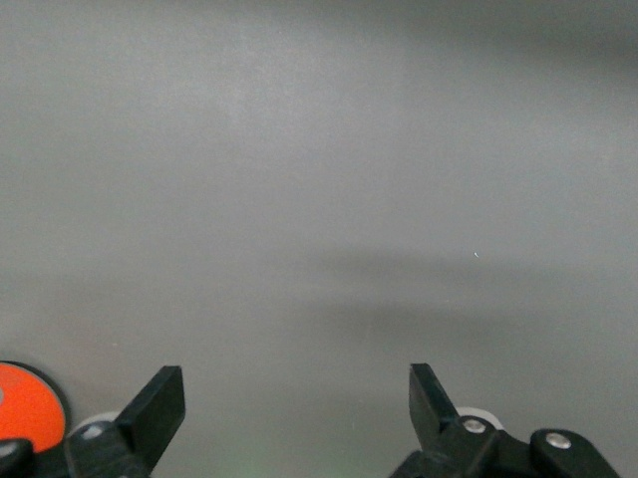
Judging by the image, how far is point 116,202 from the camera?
532mm

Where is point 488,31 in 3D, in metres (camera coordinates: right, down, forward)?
(0.211, -0.268, 0.484)

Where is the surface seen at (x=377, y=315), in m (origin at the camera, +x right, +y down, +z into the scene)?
(0.081, 0.106, 0.567)

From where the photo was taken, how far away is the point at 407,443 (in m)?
0.61

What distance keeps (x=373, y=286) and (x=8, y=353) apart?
1.833 feet

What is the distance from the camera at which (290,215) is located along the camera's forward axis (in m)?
0.54

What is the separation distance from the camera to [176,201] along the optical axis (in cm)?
53.2

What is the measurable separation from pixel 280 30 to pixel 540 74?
33.9cm

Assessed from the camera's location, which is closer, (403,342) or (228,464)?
(403,342)

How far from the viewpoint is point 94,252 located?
547 millimetres

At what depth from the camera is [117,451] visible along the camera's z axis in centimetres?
10.0

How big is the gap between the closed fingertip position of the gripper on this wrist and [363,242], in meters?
0.39

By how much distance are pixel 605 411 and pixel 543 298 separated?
0.22 metres

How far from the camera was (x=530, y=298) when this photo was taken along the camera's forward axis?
56.1cm

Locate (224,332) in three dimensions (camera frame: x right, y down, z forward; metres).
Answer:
(-0.145, 0.132, 0.573)

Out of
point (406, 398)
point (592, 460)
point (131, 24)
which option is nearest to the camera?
point (592, 460)

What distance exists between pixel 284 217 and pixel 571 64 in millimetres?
423

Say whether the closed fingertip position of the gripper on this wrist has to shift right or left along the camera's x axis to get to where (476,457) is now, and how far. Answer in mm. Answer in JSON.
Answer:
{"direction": "right", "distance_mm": 48}

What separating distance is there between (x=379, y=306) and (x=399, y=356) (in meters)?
0.09

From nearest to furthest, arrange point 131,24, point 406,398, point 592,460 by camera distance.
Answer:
point 592,460, point 131,24, point 406,398

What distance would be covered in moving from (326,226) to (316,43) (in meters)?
0.24

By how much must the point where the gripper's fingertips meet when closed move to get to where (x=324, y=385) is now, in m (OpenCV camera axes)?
(0.014, 0.157, 0.428)

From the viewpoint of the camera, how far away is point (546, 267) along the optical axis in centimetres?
55.1

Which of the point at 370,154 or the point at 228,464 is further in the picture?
the point at 228,464

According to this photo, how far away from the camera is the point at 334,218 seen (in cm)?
53.7

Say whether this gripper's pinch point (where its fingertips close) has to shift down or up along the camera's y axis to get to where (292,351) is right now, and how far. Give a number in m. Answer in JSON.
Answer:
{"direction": "down", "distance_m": 0.100}

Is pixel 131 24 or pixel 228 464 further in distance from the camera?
pixel 228 464
